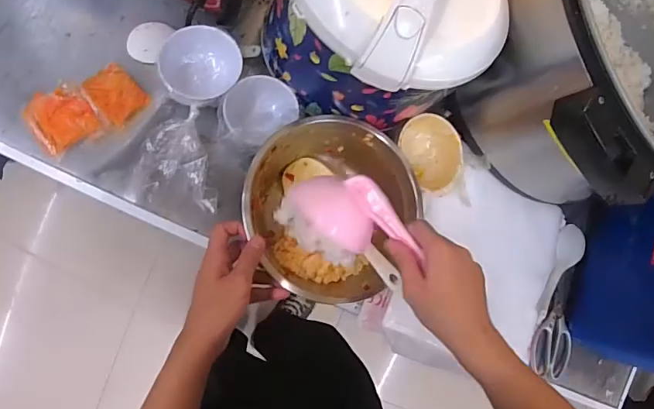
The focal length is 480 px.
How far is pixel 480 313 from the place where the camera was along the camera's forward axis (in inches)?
17.00

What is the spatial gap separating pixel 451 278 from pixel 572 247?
41.3 centimetres

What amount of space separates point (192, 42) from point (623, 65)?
0.628 meters

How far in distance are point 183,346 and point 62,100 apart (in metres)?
0.338

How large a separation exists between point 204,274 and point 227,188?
0.147 m

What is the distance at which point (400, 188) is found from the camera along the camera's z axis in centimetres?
58.4

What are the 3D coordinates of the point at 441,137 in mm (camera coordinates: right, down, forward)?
(158, -94, 641)

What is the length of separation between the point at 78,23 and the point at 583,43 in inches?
24.02

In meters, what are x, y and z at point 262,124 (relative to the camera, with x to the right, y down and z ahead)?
(-0.074, -0.093, 0.544)

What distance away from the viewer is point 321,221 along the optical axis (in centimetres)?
49.0

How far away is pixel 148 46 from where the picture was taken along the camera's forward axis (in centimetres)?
56.4

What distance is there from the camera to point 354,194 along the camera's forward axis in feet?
1.616

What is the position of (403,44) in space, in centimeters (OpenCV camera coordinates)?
(7.1, -14.7, 41.7)

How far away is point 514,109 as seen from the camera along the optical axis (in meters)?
0.598

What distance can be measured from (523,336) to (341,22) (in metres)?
0.545

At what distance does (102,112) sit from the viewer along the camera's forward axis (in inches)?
21.06

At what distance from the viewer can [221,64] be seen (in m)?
0.580

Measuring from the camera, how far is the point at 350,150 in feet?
1.941
